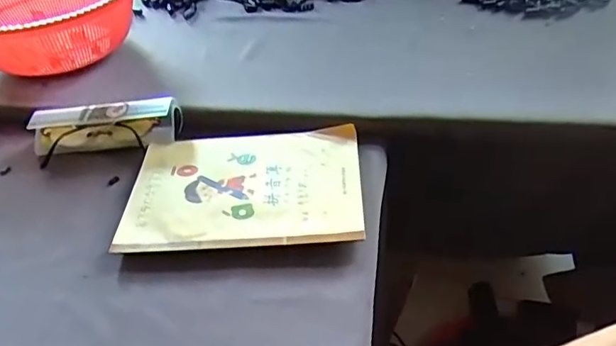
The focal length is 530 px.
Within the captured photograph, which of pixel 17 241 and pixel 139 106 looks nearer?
pixel 17 241

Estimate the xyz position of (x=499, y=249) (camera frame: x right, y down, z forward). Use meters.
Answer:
(0.251, 0.101, 0.696)

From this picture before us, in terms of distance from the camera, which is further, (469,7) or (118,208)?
(469,7)

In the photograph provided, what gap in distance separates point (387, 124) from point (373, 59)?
9.09 inches

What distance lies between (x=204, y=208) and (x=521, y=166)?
0.333 metres

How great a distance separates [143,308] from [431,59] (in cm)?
51.7

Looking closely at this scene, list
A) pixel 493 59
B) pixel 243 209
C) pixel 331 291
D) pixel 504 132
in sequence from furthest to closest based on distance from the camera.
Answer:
pixel 493 59
pixel 504 132
pixel 243 209
pixel 331 291

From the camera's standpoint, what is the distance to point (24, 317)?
407 mm

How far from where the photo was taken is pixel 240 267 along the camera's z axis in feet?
1.392

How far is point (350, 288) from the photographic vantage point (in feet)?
1.311

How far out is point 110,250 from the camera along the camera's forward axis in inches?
17.39

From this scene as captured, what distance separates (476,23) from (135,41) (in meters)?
0.464

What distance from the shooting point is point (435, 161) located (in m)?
0.570

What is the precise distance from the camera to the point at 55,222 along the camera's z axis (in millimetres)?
489

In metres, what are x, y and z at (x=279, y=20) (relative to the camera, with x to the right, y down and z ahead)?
(-0.039, -0.213, 0.741)

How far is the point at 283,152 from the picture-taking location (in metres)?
0.516

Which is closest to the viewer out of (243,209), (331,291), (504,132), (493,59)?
(331,291)

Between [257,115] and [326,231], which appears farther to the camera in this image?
[257,115]

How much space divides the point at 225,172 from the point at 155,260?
11.1 cm

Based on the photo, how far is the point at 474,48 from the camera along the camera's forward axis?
71.0 cm

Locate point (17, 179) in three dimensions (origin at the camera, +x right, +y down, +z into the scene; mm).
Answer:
(-298, 6, 545)

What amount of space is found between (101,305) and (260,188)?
0.534ft

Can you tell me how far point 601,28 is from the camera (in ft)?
2.380
